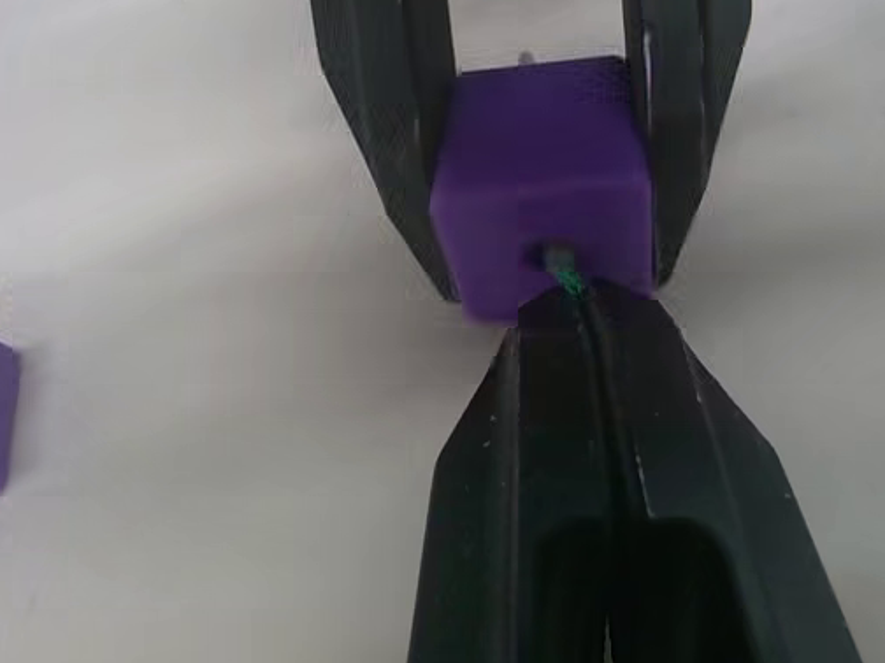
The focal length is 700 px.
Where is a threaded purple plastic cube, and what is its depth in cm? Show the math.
Location: (543, 160)
Opposite edges: (430, 209), (645, 165)
Span in the image = √((645 − 430)² + (209 − 165)²) = 219 px
Actual span ≈ 2.9 cm
Distance = focal length × actual span ÷ span in the image = 700 × 2.9 ÷ 219 = 9.3 cm
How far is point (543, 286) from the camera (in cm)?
10.0
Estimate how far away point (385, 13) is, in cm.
8.9
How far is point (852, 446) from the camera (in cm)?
9.0
